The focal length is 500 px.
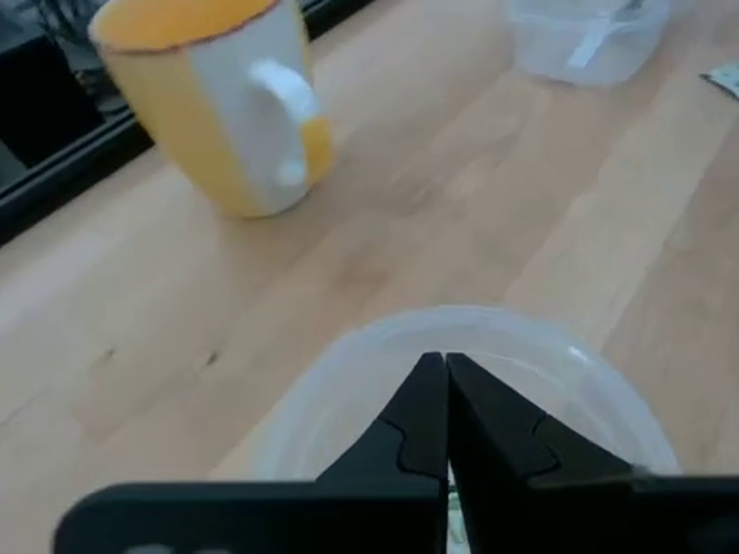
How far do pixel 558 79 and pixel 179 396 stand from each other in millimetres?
280

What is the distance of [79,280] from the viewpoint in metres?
0.267

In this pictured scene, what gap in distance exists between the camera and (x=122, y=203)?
0.990ft

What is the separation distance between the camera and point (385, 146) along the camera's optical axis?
0.964 ft

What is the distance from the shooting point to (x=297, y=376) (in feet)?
0.684

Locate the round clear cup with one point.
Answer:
(544, 388)

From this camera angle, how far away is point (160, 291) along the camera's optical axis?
25.2 cm

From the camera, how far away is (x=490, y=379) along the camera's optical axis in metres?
0.089

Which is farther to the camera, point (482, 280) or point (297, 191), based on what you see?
point (297, 191)

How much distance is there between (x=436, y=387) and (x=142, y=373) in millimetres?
179

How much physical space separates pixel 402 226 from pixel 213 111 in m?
0.101

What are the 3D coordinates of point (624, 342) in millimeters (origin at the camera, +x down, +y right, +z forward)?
(26, 101, 192)

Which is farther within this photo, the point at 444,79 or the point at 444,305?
the point at 444,79

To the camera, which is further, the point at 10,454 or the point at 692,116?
the point at 692,116

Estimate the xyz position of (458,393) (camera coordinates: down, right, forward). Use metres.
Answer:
(0.020, 0.015, 0.085)

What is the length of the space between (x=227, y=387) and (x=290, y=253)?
0.074 meters

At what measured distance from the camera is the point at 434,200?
259mm

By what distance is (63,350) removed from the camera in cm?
23.9
